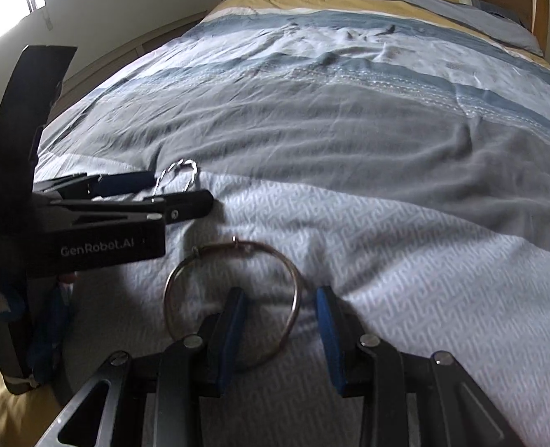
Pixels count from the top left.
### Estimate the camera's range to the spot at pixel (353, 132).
The depth is 17.4 cm.

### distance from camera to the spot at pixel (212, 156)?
Maybe 18.2 cm.

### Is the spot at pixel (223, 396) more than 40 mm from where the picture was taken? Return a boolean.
True

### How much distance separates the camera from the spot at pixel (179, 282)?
Around 12.3 cm.

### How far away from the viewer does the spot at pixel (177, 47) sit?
63.1 cm or so.

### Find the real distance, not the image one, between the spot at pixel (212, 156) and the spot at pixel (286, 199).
Straight line: 7.5 cm.

